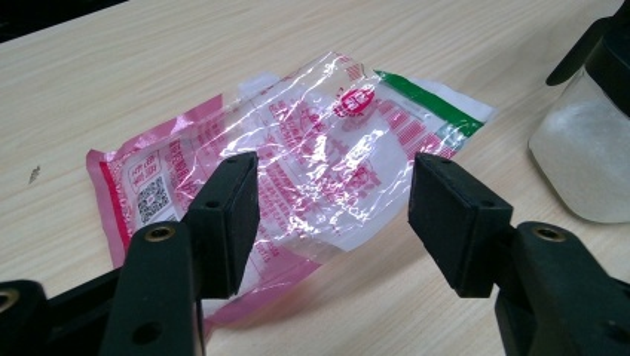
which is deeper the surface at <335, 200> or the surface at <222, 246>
surface at <335, 200>
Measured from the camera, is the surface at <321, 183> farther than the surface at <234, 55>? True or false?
false
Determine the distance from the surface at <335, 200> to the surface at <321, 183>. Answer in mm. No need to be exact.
14
